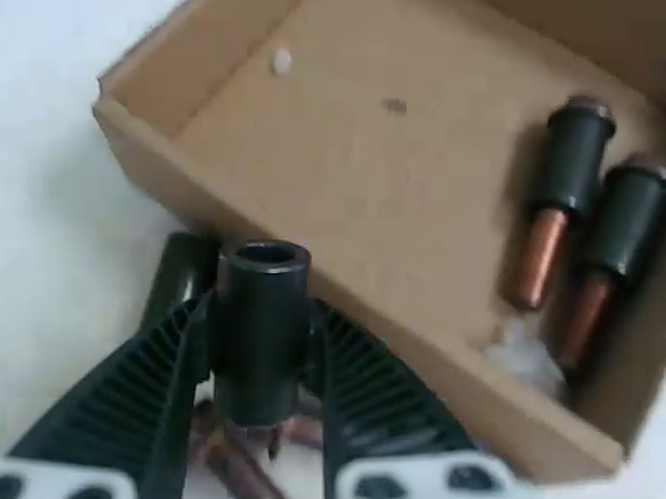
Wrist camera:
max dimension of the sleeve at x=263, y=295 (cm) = 4.0
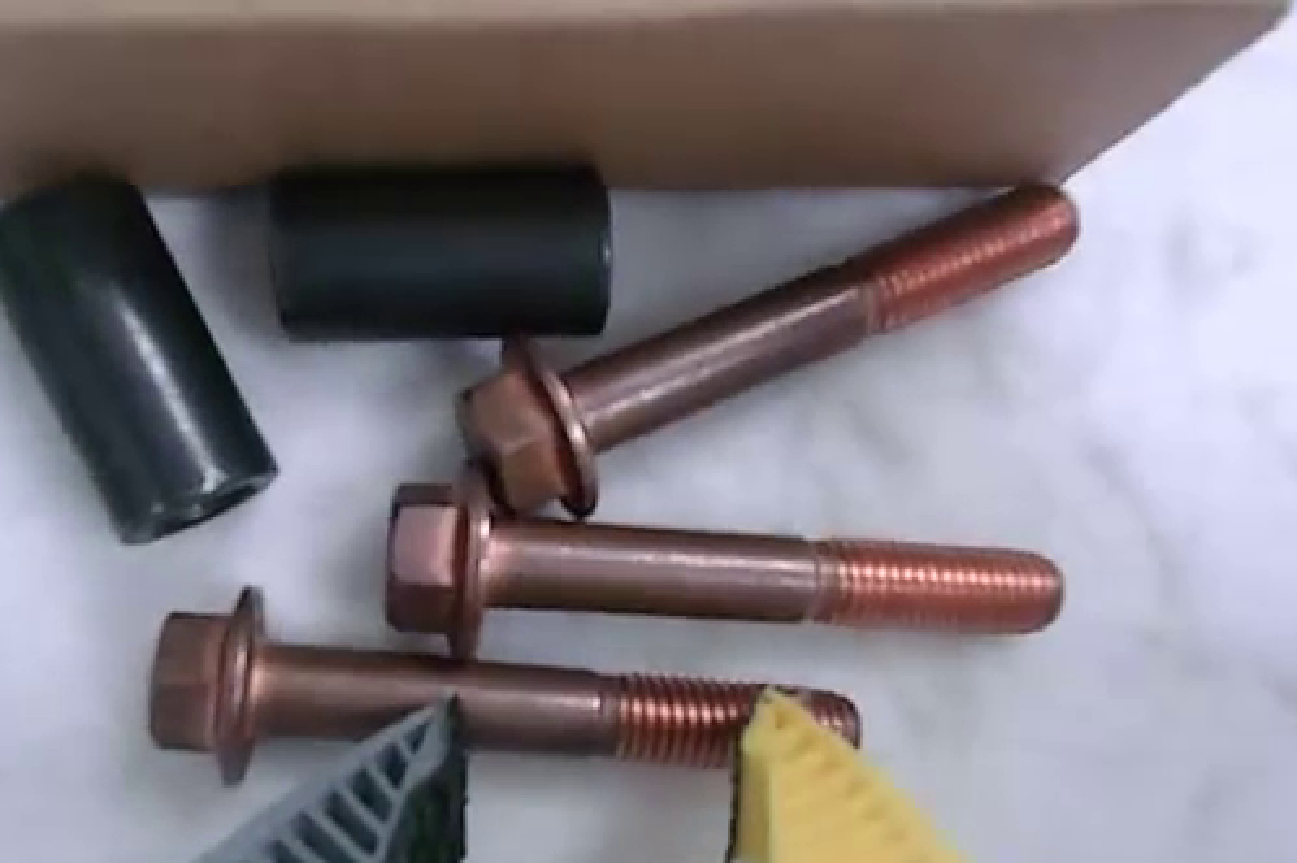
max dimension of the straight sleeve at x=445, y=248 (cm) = 4.7
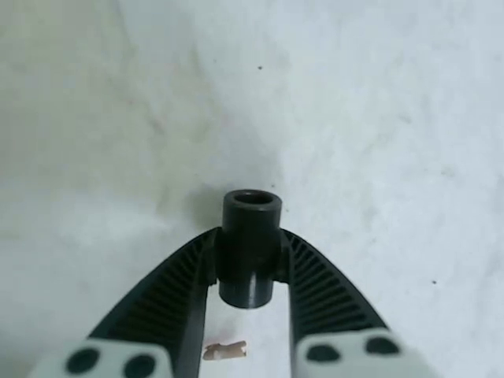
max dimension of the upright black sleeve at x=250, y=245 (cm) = 3.9
